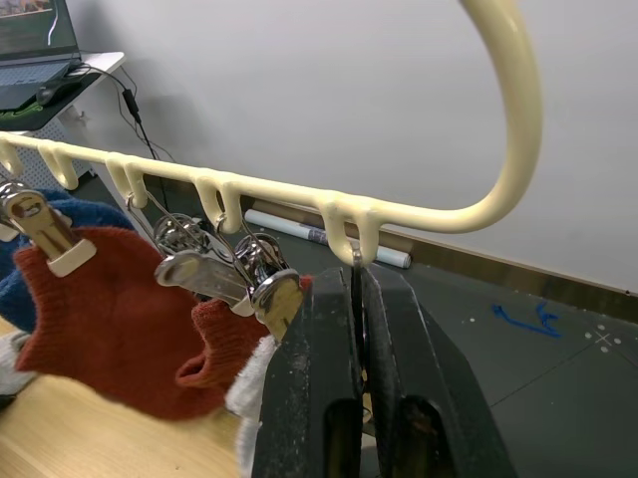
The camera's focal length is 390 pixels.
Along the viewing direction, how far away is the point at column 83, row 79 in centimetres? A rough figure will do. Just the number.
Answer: 91
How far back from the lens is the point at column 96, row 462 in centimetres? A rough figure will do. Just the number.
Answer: 32
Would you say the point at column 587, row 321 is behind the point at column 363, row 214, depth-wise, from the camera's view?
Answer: yes
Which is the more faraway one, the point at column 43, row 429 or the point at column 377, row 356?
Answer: point at column 43, row 429
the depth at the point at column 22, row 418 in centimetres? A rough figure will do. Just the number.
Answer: 36
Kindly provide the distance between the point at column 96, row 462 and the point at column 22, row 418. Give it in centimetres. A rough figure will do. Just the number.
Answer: 10
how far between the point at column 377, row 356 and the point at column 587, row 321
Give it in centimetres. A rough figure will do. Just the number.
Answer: 117
